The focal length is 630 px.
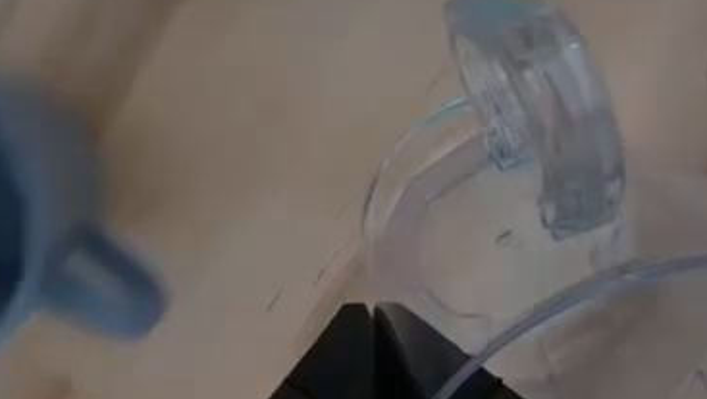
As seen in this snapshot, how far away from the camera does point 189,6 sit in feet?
0.760

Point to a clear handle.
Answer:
[532,110]

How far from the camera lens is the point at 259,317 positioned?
25.4 centimetres

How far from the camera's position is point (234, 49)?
23.7 centimetres

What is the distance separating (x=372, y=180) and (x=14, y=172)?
13.6 cm

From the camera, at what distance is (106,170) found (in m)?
0.235

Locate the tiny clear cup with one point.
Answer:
[548,266]

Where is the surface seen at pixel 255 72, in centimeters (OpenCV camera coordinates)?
(-3.8, -4.8, 23.9)

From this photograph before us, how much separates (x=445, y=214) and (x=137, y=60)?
134 mm

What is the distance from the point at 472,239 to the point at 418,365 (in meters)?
0.185

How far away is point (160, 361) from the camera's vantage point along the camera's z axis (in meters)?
0.250

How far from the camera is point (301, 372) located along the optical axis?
0.077m

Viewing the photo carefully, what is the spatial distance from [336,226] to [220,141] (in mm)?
57

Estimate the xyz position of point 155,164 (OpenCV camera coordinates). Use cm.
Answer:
(-7.7, -1.3, 23.8)

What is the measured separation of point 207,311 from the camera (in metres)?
0.250

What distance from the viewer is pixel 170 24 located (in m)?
0.231

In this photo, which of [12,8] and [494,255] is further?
[494,255]

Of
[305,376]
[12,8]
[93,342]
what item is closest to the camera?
[305,376]

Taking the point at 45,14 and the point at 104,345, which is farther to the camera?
the point at 104,345
